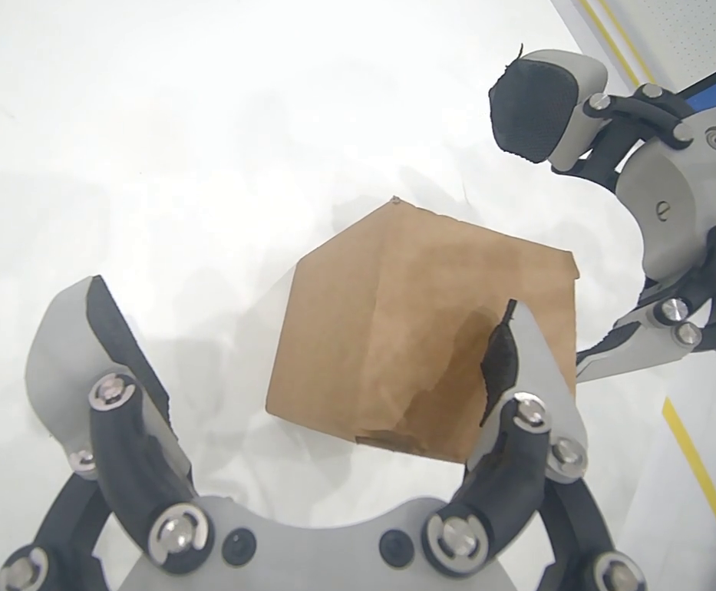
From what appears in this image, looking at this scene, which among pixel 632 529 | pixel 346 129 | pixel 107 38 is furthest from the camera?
pixel 632 529

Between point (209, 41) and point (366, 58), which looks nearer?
point (209, 41)

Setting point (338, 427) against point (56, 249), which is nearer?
point (338, 427)

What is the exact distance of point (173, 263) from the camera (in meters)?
0.16

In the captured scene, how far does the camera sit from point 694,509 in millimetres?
1590

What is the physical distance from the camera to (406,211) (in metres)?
0.13

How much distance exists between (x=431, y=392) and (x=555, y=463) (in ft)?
0.13

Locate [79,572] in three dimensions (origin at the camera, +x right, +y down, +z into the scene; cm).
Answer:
(-5.3, 5.3, 6.2)

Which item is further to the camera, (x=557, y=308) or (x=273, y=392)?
(x=273, y=392)

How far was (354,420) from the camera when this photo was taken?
0.343ft

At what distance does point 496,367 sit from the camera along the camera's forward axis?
0.11 meters

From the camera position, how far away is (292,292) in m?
0.18

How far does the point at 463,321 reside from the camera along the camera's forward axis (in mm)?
126

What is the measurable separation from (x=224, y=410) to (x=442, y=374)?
99 millimetres

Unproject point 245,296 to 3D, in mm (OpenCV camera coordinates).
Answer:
(-55, 1, 175)

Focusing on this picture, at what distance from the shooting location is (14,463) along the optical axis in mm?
116

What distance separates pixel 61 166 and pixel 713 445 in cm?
248.5

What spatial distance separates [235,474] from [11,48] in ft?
0.70

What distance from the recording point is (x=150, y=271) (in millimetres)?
153

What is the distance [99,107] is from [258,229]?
0.09 meters

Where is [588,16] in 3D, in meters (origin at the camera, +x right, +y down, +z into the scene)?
(1.385, -1.661, 2.162)

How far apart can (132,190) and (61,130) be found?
39 millimetres

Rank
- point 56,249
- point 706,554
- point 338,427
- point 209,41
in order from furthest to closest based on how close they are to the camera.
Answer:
1. point 706,554
2. point 209,41
3. point 56,249
4. point 338,427
